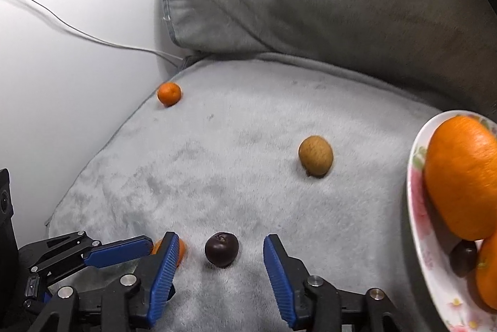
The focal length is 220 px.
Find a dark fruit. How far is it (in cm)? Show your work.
Pixel: (222, 248)
Edge pixels: (209, 261), (235, 236)
Size in pixels = √((235 - 209)² + (261 - 236)²) = 36 px
True size ≈ 2.5 cm
Depth = focal length × true size / size in pixels = 220 × 2.5 / 36 = 15.3 cm
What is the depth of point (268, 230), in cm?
15.2
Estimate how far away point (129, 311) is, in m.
0.06
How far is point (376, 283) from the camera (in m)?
0.10
